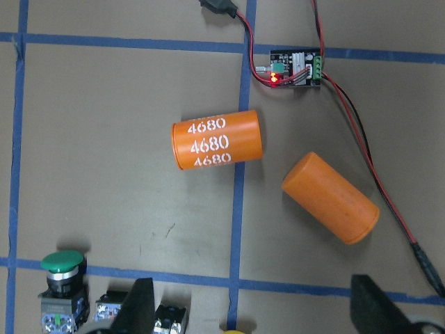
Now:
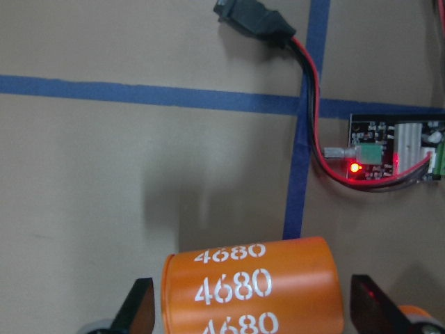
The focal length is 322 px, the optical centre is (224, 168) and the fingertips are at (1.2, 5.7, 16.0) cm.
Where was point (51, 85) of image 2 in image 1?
[114, 41]
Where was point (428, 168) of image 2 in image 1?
[308, 74]
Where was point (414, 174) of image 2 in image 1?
[300, 75]
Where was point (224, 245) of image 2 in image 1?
[202, 118]
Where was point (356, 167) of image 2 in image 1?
[274, 79]
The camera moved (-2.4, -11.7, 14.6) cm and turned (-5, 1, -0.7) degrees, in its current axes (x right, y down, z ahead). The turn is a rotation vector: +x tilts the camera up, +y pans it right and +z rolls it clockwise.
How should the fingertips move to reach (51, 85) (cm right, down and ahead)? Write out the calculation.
Same point in image 1: (114, 41)
Lens distortion: small
With the camera's turn undone = (114, 41) rotated by (5, -1, 0.7) degrees = (105, 5)
Parallax in y = 5 − 85 = -80 px
Pixels from centre = 5 − 168 = -163 px
Depth = (focal length × move down − pixels from centre × move ahead) / parallax = (322 × (-11.7) − (-163) × 14.6) / (-80) = (-3767.4 − (-2379.8)) / (-80) = -1387.6 / (-80) = 17.3 cm
Right of the camera = (x − centre x) × depth / focal length = (51 − 224) × 17.3 / 322 = -9.3 cm
Down from the camera = (y − centre y) × depth / focal length = (85 − 168) × 17.3 / 322 = -4.5 cm
From the fingertips = (right, down, depth) − fingertips = (-9.3, -4.5, 17.3) − (1.2, 5.7, 16.0) = (-10.5, -10.2, 1.3) cm
Between the fingers? no
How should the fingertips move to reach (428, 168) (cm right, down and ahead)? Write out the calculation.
Same point in image 1: (308, 74)
Lens distortion: small
With the camera's turn undone = (308, 74) rotated by (5, -1, 0.7) degrees = (306, 44)
Parallax in y = 44 − 168 = -124 px
Pixels from centre = 44 − 168 = -124 px
Depth = (focal length × move down − pixels from centre × move ahead) / parallax = (322 × (-11.7) − (-124) × 14.6) / (-124) = (-3767.4 − (-1810.4)) / (-124) = -1957 / (-124) = 15.8 cm
Right of the camera = (x − centre x) × depth / focal length = (428 − 224) × 15.8 / 322 = 10.0 cm
Down from the camera = (y − centre y) × depth / focal length = (168 − 168) × 15.8 / 322 = 0.0 cm
From the fingertips = (right, down, depth) − fingertips = (10.0, 0.0, 15.8) − (1.2, 5.7, 16.0) = (8.8, -5.7, -0.2) cm
Between the fingers? no
